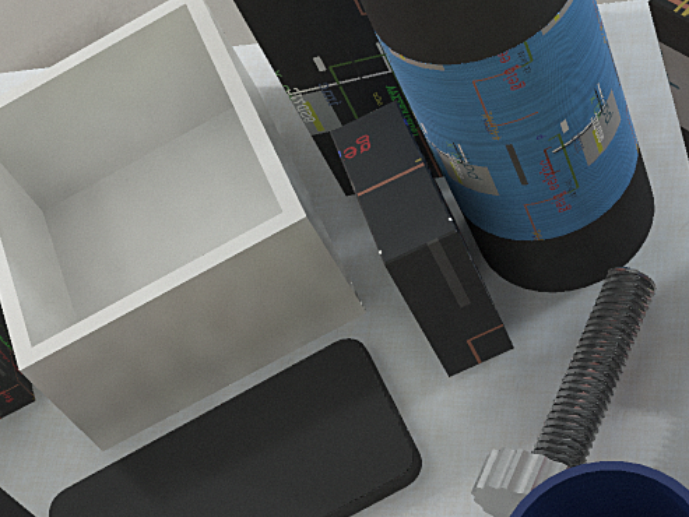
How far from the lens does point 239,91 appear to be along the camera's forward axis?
2.108ft

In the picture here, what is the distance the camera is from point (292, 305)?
0.630 metres

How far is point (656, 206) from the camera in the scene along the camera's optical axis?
63.4cm

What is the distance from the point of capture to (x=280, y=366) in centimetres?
65.2

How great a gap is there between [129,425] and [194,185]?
13.2 centimetres

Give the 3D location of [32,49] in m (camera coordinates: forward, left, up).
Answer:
(2.109, 0.444, 0.298)

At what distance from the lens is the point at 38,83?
2.262 feet

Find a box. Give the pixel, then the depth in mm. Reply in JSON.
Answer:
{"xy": [419, 239], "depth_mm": 552}

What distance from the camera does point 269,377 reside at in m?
0.642

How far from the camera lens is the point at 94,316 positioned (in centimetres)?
60.1

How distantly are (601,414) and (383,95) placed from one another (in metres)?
0.163

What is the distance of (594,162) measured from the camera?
1.863 feet

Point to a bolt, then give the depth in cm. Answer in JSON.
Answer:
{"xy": [573, 397], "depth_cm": 56.0}

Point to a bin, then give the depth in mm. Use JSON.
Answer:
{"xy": [139, 207], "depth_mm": 727}

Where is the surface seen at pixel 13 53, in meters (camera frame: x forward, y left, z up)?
(2.119, 0.474, 0.294)
